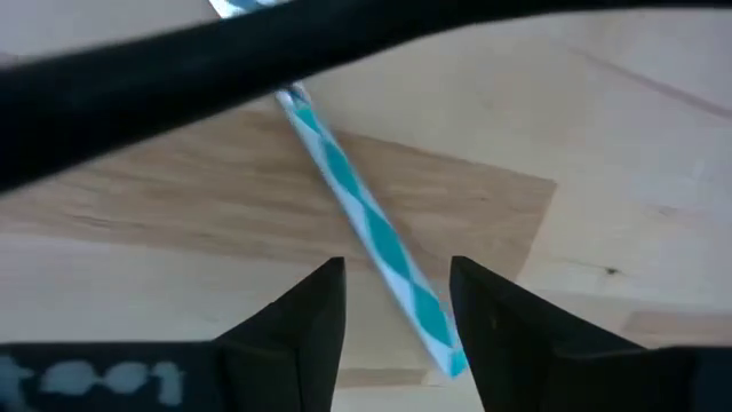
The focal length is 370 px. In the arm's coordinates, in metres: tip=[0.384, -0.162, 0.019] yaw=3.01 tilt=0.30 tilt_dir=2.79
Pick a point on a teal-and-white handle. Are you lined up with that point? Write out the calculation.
Teal-and-white handle: at (366, 223)
Going straight down, the gripper lands at: (385, 248)
Gap right in the picture ≈ -0.005 m
Gap up in the picture ≈ 0.009 m
Picture right, in the arm's axes = (cos(yaw), sin(yaw)) = (cos(3.01), sin(3.01)) = (-0.991, 0.131)
Picture up, in the arm's axes = (-sin(yaw), cos(yaw)) = (-0.131, -0.991)
Move = gap right * picture right + gap up * picture up = -0.005 * (-0.991, 0.131) + 0.009 * (-0.131, -0.991) = (0.004, -0.010) m
Goal = tip + move = (0.384, -0.162) + (0.004, -0.010) = (0.388, -0.172) m
Distance to move = sqrt(0.004^2 + (-0.010)^2) = 0.011 m
Lined up (within 0.02 m)? 0.011 < 0.02, so yes
